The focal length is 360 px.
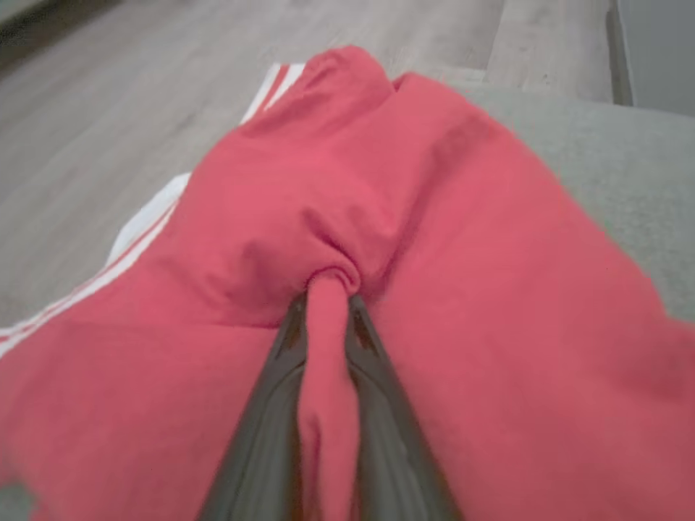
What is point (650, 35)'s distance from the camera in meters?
0.629

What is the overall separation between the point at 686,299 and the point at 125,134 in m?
1.027

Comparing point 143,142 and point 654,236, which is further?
point 143,142

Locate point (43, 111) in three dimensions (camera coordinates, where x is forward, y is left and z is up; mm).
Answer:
(923, 843, 418)

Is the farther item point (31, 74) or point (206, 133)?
point (31, 74)

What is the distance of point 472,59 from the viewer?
0.978 meters

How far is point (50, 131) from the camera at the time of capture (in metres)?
0.865

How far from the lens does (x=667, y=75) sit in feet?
1.756

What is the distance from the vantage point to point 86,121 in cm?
87.8

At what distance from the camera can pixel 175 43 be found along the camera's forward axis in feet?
3.682

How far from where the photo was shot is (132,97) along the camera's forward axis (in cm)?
93.6

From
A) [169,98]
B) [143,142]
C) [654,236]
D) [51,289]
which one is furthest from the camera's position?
[169,98]

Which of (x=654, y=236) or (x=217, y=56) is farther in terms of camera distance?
(x=217, y=56)

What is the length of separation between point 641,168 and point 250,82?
985mm

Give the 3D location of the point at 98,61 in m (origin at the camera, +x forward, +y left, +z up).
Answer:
(1.080, 0.792, 0.638)

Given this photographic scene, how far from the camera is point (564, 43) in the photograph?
1.018 m

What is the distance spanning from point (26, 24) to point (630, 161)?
2.034m

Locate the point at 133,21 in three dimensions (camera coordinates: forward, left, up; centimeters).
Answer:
(124.6, 77.6, 87.3)

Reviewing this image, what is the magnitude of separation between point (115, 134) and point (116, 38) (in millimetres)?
597

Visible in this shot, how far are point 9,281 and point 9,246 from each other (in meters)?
0.097

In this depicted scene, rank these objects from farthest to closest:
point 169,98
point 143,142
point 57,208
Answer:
point 169,98
point 143,142
point 57,208

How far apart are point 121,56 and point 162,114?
41.9cm

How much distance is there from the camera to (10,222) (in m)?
0.678
